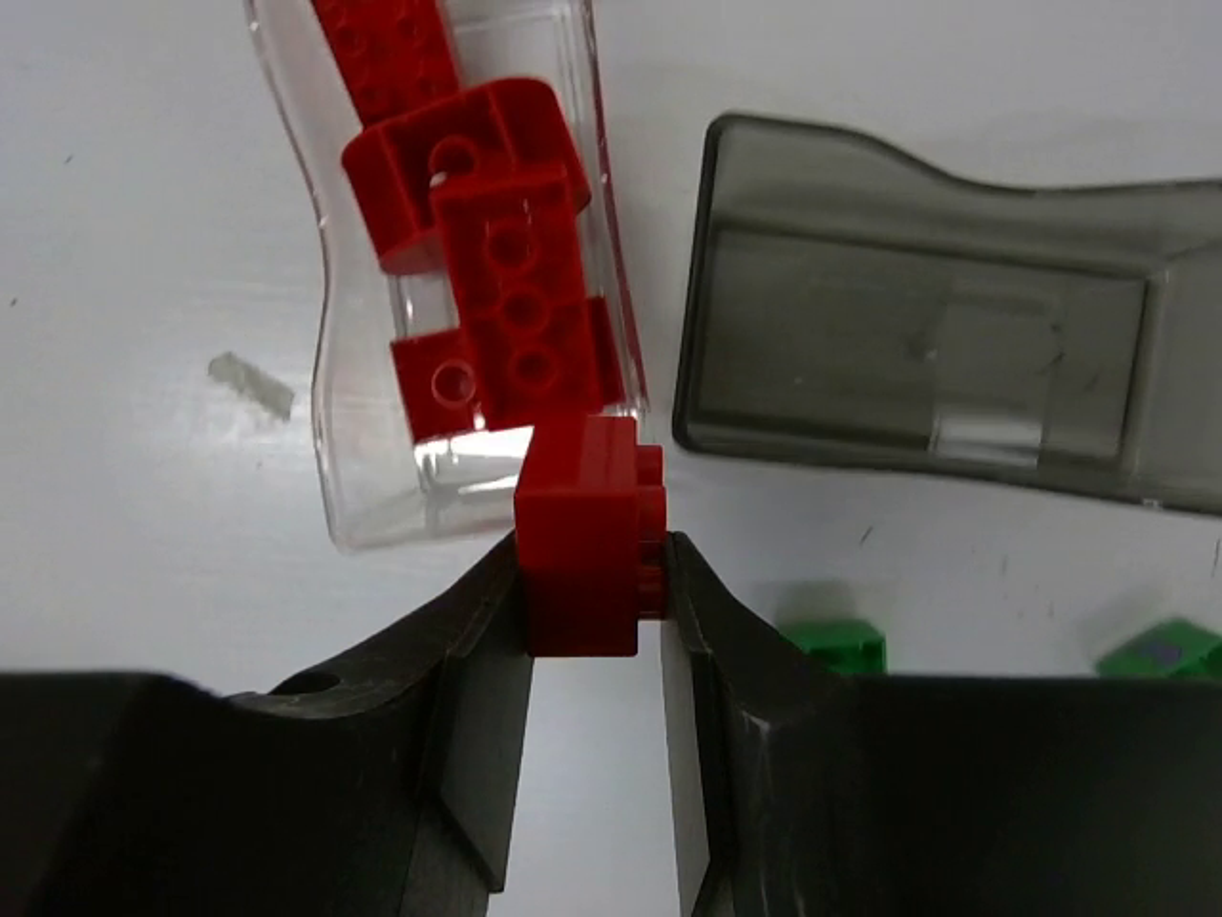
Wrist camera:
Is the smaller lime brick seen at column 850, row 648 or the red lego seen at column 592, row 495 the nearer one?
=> red lego
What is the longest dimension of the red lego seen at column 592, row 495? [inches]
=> 1.8
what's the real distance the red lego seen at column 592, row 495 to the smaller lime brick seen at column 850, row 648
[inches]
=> 5.4
